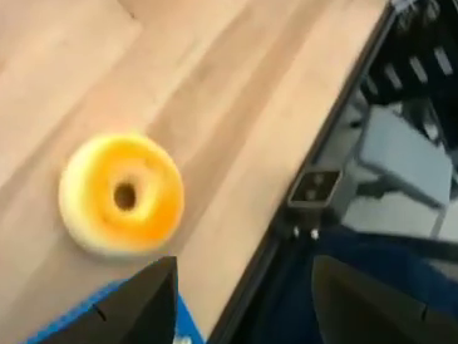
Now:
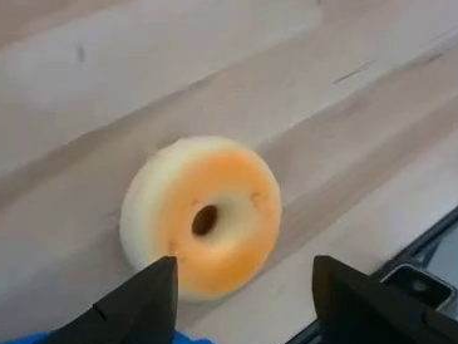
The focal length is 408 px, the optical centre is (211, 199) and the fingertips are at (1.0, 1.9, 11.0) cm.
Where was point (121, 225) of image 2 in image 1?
[65, 225]
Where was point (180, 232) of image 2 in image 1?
[108, 210]
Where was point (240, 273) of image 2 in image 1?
[168, 219]
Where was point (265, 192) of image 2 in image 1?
[153, 156]
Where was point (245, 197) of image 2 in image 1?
[141, 166]
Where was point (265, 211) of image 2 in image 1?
[161, 169]
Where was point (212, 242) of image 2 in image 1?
[138, 207]
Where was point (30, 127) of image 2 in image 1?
out of view
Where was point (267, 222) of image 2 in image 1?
[167, 175]
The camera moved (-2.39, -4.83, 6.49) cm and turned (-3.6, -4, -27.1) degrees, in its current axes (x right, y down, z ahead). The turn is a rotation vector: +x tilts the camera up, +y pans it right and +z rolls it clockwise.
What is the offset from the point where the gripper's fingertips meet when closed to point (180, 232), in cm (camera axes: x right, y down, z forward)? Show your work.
In image 1: (108, 210)
Lens distortion: small
Corrected for the turn = (108, 210) rotated by (3.6, 4, 27.1) degrees = (149, 144)
Parallax in y = 144 - 232 = -88 px
Pixels from centre = 144 - 199 = -55 px
Depth = (focal length * move down - pixels from centre * move ahead) / parallax = (408 * (-4.83) - (-55) * 6.49) / (-88) = (-1970.64 - (-356.95)) / (-88) = -1613.69 / (-88) = 18.3 cm
Right of the camera = (x - centre x) * depth / focal length = (180 - 211) * 18.3 / 408 = -1.4 cm
Down from the camera = (y - centre y) * depth / focal length = (232 - 199) * 18.3 / 408 = 1.5 cm
From the fingertips = (right, down, depth) - fingertips = (-1.4, 1.5, 18.3) - (1.0, 1.9, 11.0) = (-2.4, -0.4, 7.3) cm
If I closed now, would that point be between the fingertips? no
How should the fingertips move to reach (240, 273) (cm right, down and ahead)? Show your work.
In image 1: (168, 219)
Lens distortion: small
Corrected for the turn = (168, 219) rotated by (3.6, 4, 27.1) degrees = (197, 179)
Parallax in y = 179 - 273 = -94 px
Pixels from centre = 179 - 199 = -20 px
Depth = (focal length * move down - pixels from centre * move ahead) / parallax = (408 * (-4.83) - (-20) * 6.49) / (-94) = (-1970.64 - (-129.8)) / (-94) = -1840.84 / (-94) = 19.6 cm
Right of the camera = (x - centre x) * depth / focal length = (240 - 211) * 19.6 / 408 = 1.4 cm
Down from the camera = (y - centre y) * depth / focal length = (273 - 199) * 19.6 / 408 = 3.6 cm
From the fingertips = (right, down, depth) - fingertips = (1.4, 3.6, 19.6) - (1.0, 1.9, 11.0) = (0.4, 1.7, 8.6) cm
If I closed now, would that point be between the fingertips? no
